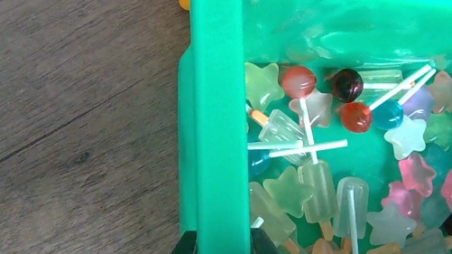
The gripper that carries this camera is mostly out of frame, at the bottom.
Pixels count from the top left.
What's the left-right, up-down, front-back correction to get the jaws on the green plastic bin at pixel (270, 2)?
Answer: Right by 1.0 centimetres, then up by 6.2 centimetres, then forward by 1.5 centimetres
